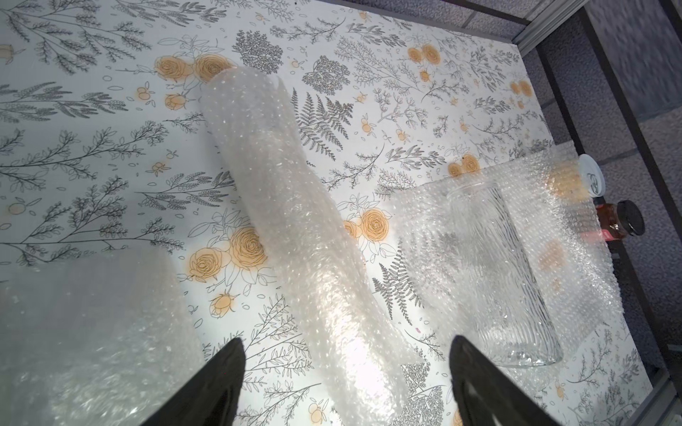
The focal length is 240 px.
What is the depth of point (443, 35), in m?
0.460
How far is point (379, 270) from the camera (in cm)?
28.9
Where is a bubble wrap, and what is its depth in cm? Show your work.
Position in the image: (358, 348)
Edges: (269, 265), (344, 229)
Size in pixels = √((344 − 269)² + (265 − 229)²) = 83 px
Real size ≈ 7.2 cm
Distance from the camera = focal length × real size / size in pixels = 240 × 7.2 / 83 = 20.8 cm
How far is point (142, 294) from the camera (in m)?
0.156
